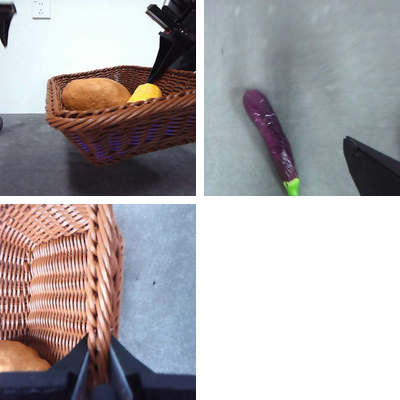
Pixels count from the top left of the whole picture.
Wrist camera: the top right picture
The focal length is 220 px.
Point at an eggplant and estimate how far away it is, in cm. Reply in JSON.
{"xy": [269, 129], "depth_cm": 31.9}
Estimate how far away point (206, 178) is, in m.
0.338
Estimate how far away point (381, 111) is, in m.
0.359
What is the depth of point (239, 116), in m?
0.364
